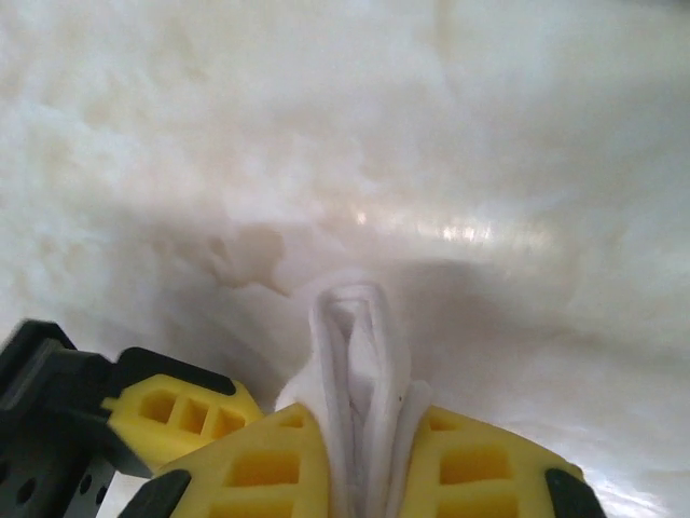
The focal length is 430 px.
When you look at this photo, can you tell me which of the two, point (463, 157) or point (33, 237), is positioned farther away from the camera that took it? point (33, 237)
What depth would a depth sensor at the camera report for point (440, 26)? 0.124 m
camera to point (152, 311) distance pls 0.199 m
